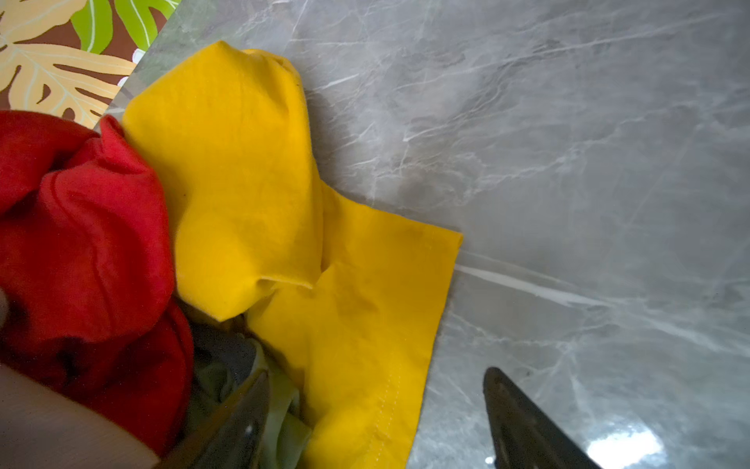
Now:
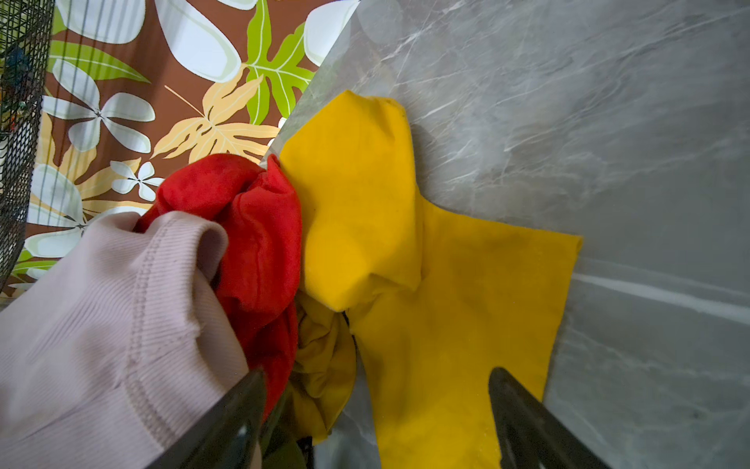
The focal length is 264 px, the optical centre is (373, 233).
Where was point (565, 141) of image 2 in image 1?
[454, 139]
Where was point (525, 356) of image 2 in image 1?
[416, 342]
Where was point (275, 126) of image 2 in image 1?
[128, 59]
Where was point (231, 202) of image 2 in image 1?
[38, 187]
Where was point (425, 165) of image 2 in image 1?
[325, 144]
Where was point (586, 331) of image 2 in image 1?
[462, 314]
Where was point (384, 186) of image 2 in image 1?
[278, 171]
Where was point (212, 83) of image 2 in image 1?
out of view
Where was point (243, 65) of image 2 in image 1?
out of view
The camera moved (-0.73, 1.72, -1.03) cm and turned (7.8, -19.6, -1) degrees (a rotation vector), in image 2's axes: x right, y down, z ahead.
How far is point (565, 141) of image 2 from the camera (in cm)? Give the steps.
Match in image 1: (454, 139)
Lens distortion: small
Without the rotation = (454, 139) rotated by (-7.8, 19.6, 1) degrees = (565, 167)
Shift in y = 167 − 141 = 26 px
Pixels from centre = 167 − 233 = -66 px
Depth = (focal length × move down − pixels from centre × move ahead) ÷ shift = (264 × 1.72 − (-66) × (-1.03)) ÷ 26 = (454.08 − 67.98) ÷ 26 = 386.1 ÷ 26 = 14.9 cm
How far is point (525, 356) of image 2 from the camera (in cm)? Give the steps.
Match in image 1: (416, 342)
Lens distortion: small, but non-square pixels can throw off triangulation
Estimated depth ≈ 12.8 cm
